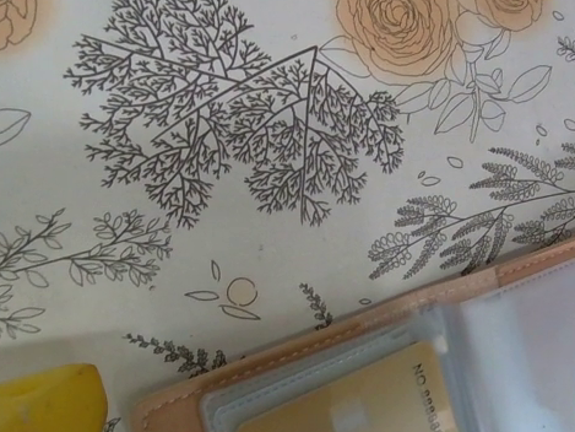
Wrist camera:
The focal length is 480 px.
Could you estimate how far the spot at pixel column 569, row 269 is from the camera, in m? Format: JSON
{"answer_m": 0.136}
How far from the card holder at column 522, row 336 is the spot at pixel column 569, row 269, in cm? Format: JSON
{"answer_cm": 2.6}
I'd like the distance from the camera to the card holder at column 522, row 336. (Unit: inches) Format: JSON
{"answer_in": 5.1}
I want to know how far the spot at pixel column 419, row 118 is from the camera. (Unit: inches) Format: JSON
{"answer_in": 5.3}
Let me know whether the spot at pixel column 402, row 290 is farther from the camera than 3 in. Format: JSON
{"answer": true}
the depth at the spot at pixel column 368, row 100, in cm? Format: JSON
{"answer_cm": 13.2}
